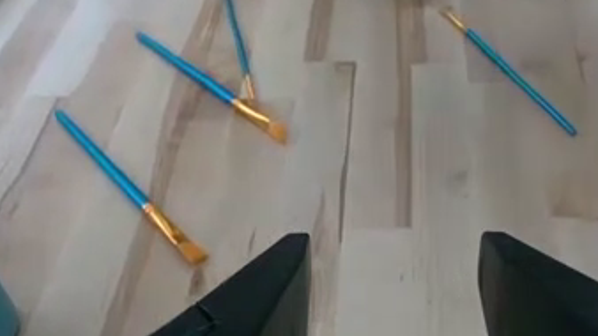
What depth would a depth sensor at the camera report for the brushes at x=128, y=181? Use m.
0.397
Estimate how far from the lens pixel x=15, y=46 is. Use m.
0.511
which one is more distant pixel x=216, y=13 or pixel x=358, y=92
pixel x=216, y=13
